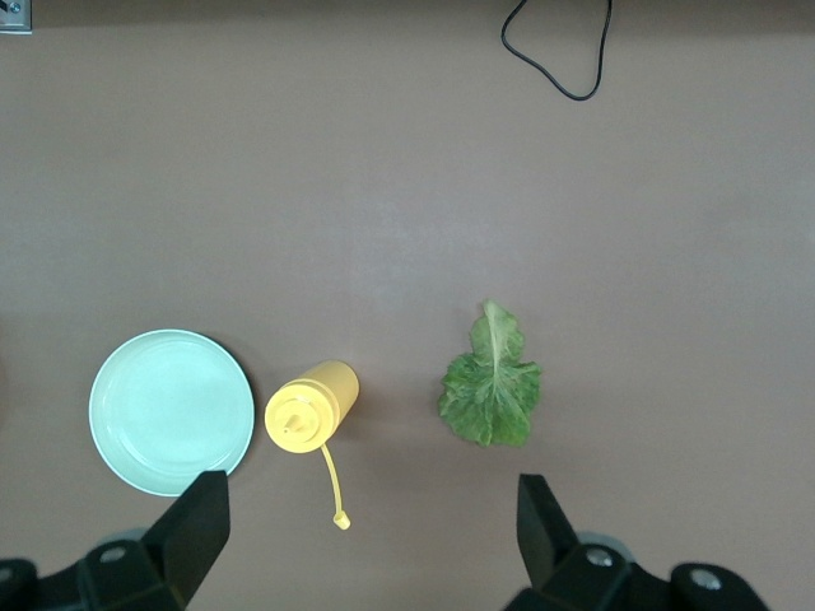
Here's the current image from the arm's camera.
Operator: If this image were shown on a transparent display and viewed from its back, is the leaf to the left or right of the yellow squeeze bottle near (307,410)?
Robot: Left.
Operator: In a left-right flipped copy of this picture, which side would the leaf be on relative to the yellow squeeze bottle near (307,410), left or right?
Robot: Left.
Operator: To slide the mint-green plate near (171,413) toward the centre of the photo, which side of it should you push on, left or right?
Robot: Left.
